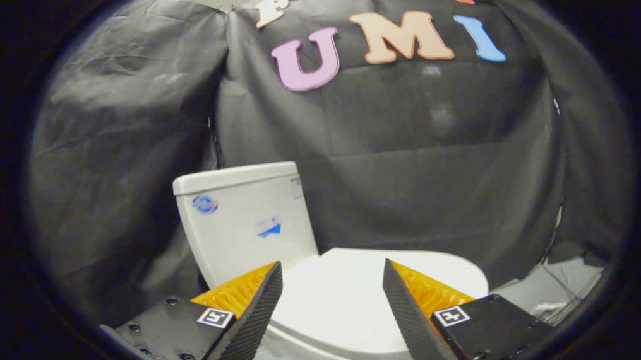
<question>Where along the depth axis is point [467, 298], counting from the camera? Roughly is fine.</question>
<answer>I'd estimate 7 cm.</answer>
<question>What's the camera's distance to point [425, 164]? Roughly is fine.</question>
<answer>Somewhere near 63 cm.</answer>
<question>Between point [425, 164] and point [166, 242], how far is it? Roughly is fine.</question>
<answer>They're about 92 cm apart.</answer>
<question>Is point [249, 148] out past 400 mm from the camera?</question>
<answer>yes</answer>
